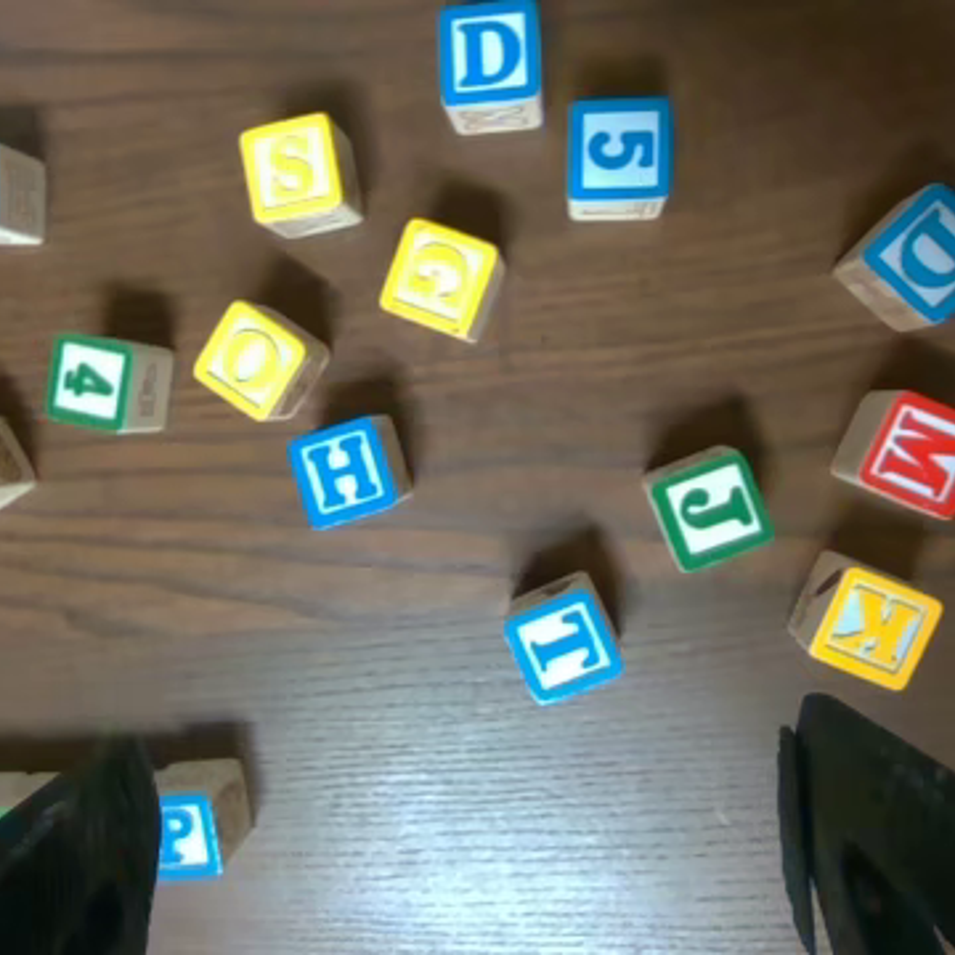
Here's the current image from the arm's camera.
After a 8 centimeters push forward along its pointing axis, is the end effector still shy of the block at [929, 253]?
Yep.
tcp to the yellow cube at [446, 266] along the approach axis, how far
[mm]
Still 201 millimeters.
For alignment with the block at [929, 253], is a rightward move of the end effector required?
Yep.
